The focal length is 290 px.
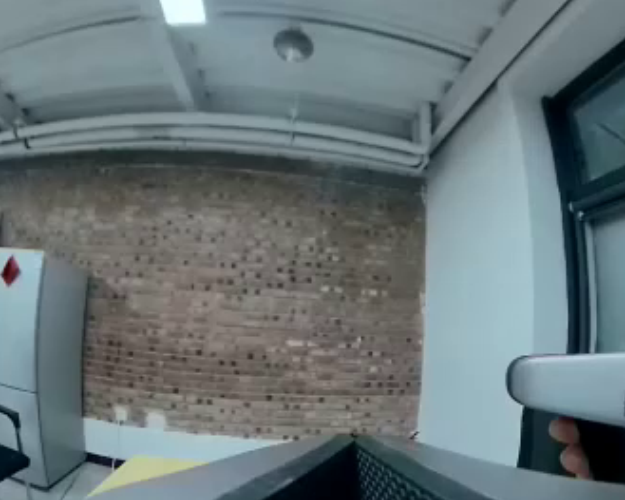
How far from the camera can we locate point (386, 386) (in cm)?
192.0

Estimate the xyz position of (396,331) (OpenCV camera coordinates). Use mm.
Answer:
(625, 610, 2025)

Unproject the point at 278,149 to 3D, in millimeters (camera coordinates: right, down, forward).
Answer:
(-263, -763, 2163)

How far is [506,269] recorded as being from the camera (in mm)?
1219

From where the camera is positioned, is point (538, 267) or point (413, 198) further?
point (413, 198)

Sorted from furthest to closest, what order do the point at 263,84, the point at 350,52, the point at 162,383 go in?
the point at 263,84 > the point at 162,383 > the point at 350,52

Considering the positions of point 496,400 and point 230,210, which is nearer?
point 496,400

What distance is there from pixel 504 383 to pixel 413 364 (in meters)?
0.94

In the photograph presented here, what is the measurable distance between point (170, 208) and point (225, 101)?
36.07 inches

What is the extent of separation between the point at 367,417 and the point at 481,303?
119.3 cm

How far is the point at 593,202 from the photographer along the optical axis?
38.15 inches

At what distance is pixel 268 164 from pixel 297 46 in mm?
1108

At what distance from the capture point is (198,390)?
181.7cm

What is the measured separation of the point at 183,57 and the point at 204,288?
1.50 metres

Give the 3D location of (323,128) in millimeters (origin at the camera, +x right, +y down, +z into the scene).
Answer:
(64, -811, 1873)

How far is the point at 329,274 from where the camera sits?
2089 mm

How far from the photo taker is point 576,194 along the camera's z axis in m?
1.05

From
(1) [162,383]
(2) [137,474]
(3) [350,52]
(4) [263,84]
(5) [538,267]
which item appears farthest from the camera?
(4) [263,84]

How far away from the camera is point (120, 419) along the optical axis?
1.70 metres

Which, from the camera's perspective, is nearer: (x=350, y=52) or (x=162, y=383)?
(x=350, y=52)

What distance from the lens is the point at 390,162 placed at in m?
2.11

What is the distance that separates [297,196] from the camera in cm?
220.8

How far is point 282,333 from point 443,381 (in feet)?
3.82
